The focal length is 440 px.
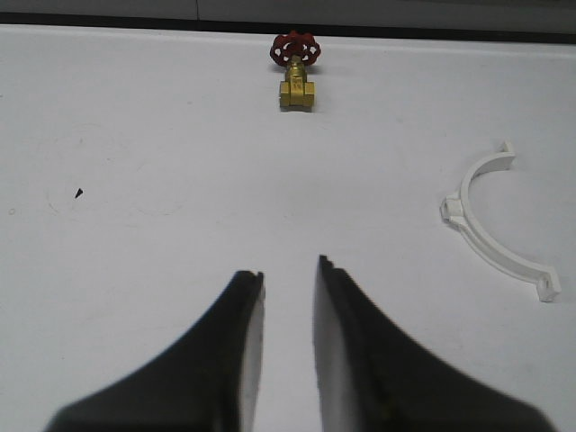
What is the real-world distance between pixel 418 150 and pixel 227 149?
0.602 feet

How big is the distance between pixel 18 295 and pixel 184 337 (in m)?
0.30

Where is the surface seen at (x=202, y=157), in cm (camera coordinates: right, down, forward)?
(-8.0, -3.6, 40.5)

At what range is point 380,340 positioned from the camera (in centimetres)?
8.2

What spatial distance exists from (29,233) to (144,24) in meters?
0.28

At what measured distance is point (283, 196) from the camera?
38.6 centimetres

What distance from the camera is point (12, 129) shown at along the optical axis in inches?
16.05

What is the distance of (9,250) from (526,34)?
0.59 metres

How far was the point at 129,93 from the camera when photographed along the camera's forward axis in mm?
446

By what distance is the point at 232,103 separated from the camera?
17.65 inches

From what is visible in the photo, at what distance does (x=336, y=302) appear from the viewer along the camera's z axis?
0.10 metres

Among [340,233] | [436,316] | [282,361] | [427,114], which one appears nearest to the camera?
[282,361]

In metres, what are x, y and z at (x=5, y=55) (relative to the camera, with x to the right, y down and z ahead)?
(-0.296, -0.147, 0.465)

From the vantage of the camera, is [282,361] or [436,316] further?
[436,316]

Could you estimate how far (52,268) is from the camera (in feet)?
1.09

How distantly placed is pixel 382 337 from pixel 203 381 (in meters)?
0.04

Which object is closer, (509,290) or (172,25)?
(509,290)

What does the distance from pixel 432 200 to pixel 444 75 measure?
0.18m

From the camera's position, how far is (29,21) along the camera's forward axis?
49.9 cm

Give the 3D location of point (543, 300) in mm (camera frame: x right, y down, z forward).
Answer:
(197, 80, 344)

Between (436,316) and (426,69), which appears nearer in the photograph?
(436,316)

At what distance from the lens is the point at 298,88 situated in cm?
43.8

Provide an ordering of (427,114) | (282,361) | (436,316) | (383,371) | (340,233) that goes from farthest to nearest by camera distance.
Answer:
(427,114) → (340,233) → (436,316) → (282,361) → (383,371)
